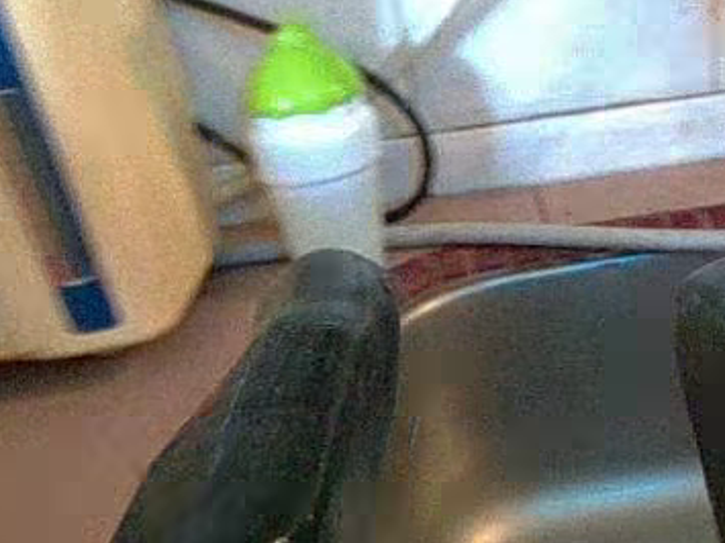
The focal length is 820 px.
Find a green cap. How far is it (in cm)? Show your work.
Position in the image: (303, 78)
Endpoints: (254, 71), (356, 71)
Apparent size = 356 - 254 = 102 px
True size ≈ 4.0 cm
Depth = focal length × true size / apparent size = 820 × 4.0 / 102 = 32.2 cm
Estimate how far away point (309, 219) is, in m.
0.337
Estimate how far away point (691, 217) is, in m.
0.386
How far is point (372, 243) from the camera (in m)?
0.357
